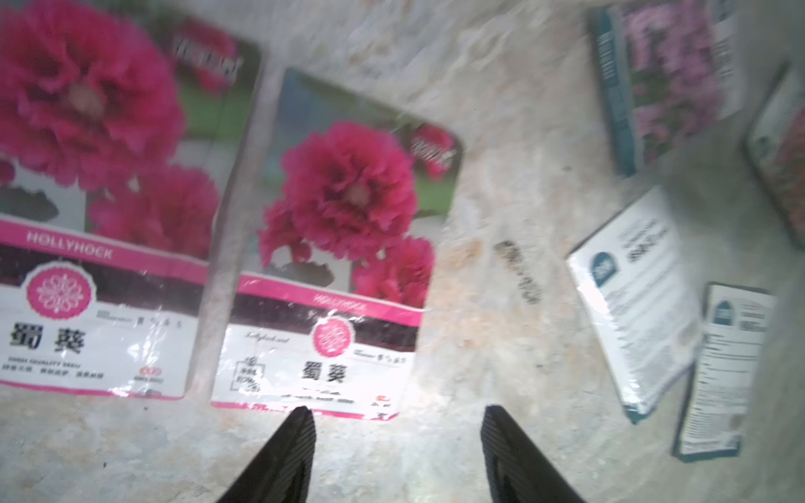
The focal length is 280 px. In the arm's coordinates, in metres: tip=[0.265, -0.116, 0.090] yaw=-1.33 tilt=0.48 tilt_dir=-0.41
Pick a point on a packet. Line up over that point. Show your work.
Packet: pixel (127, 86)
Where the gripper would land: (357, 332)
Offset right in the picture ≈ -0.104 m
Offset up in the picture ≈ 0.119 m
Picture right, in the arm's axes = (cos(yaw), sin(yaw)) = (cos(-1.33), sin(-1.33)) = (0.238, -0.971)
Picture up, in the arm's axes = (-sin(yaw), cos(yaw)) = (0.971, 0.238)
Move = offset right × picture right + offset up × picture up = -0.104 × (0.238, -0.971) + 0.119 × (0.971, 0.238) = (0.091, 0.129) m
New position = tip + move = (0.265, -0.116) + (0.091, 0.129) = (0.356, 0.013) m
Length of the move = √(0.091² + 0.129²) = 0.158 m
Lined up before the move (within 0.02 m)? 0.158 ≥ 0.02, so no
